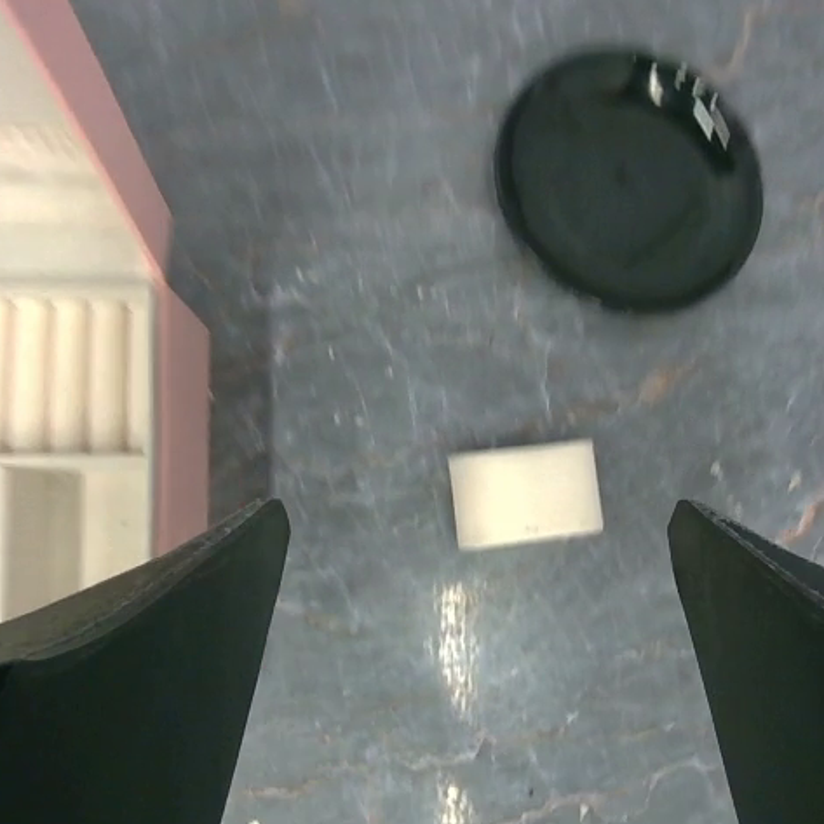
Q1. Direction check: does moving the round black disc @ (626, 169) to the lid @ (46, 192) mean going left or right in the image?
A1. left

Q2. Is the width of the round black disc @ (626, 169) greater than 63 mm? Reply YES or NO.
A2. YES

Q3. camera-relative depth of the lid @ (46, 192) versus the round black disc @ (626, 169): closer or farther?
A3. closer

